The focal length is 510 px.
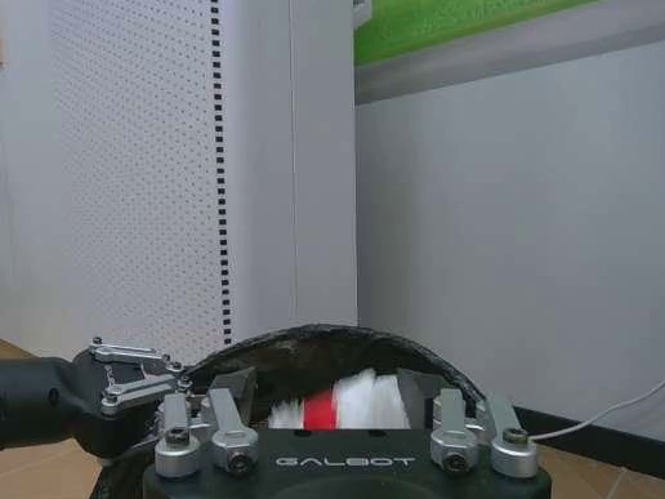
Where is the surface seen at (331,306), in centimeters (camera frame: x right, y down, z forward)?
(-0.2, 9.5, 83.7)

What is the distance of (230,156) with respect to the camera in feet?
2.215

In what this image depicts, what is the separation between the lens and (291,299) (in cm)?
75.8

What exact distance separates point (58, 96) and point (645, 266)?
109.9cm

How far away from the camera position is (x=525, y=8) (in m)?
0.917

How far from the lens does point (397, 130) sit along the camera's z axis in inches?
43.45

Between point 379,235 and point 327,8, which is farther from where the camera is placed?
point 379,235

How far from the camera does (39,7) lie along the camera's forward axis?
1.083 meters

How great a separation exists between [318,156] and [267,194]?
13.3 centimetres

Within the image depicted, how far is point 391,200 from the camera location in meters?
1.130

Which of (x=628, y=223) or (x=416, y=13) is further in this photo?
(x=416, y=13)

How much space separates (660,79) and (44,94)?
118.5 centimetres

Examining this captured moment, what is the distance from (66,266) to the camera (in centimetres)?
110.4

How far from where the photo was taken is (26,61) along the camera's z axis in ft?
3.773

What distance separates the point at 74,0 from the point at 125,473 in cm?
92.3

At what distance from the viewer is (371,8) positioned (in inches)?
44.10

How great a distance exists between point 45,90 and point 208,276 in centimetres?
71.9

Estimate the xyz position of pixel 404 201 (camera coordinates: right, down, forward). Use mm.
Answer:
(153, -102, 1108)

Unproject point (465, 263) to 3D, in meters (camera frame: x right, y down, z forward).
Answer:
(0.266, 0.029, 1.026)

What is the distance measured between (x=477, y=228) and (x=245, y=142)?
52.6cm

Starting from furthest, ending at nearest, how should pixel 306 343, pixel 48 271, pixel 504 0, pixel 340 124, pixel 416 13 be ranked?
pixel 48 271
pixel 416 13
pixel 504 0
pixel 340 124
pixel 306 343

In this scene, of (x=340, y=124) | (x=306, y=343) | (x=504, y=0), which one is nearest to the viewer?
(x=306, y=343)
